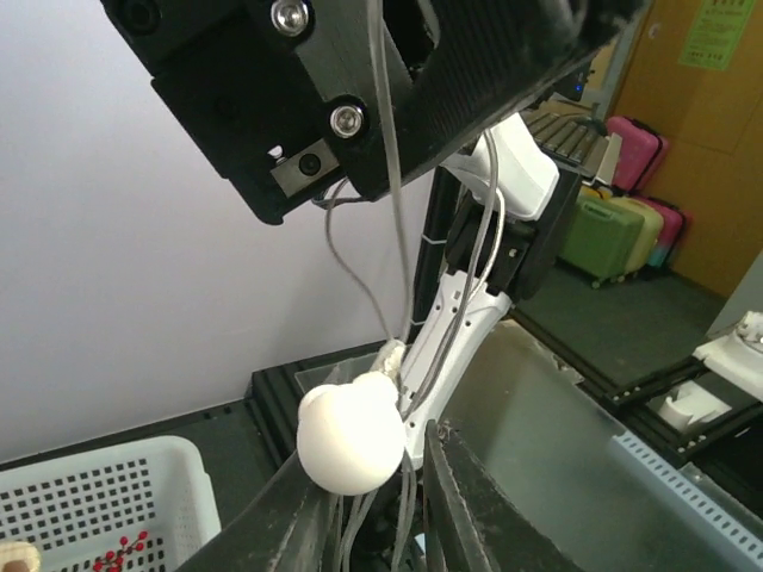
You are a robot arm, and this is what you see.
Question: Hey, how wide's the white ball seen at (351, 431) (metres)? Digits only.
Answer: 0.018

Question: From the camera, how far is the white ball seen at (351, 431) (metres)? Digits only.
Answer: 0.072

